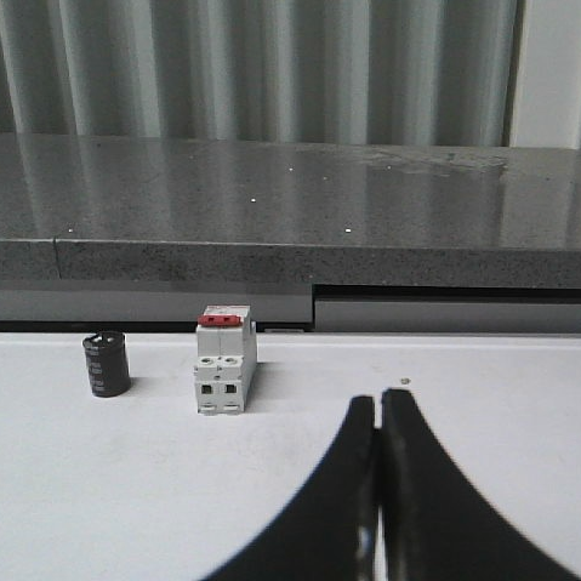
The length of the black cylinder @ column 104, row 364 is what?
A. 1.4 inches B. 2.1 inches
B.
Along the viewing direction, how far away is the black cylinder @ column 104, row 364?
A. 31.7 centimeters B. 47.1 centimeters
B.
